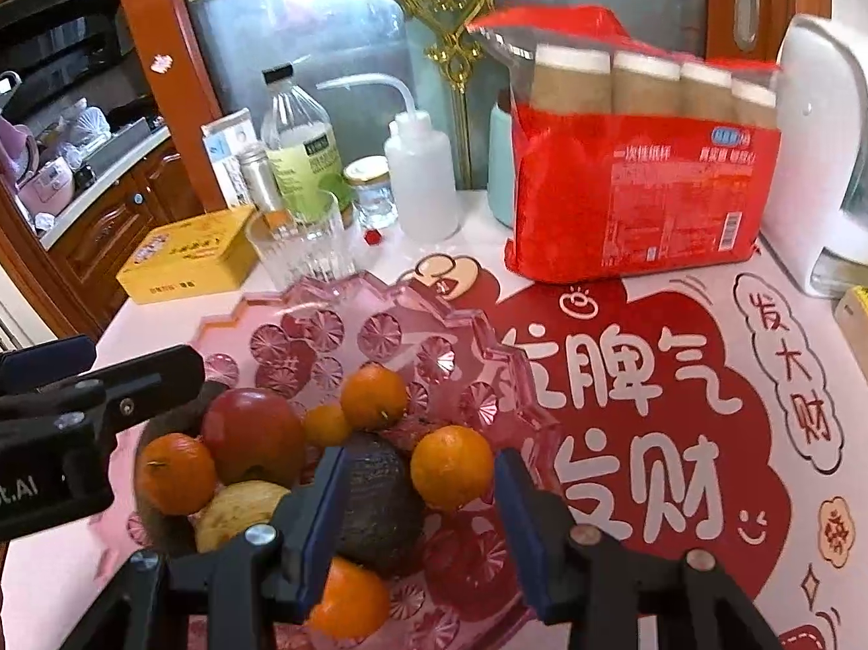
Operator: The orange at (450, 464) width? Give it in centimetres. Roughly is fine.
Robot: 4 cm.
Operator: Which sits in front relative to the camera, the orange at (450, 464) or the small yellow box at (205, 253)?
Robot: The orange.
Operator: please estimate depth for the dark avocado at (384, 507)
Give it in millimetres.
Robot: 182 mm.
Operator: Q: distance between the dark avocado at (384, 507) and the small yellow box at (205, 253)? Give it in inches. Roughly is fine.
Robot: 13 in.
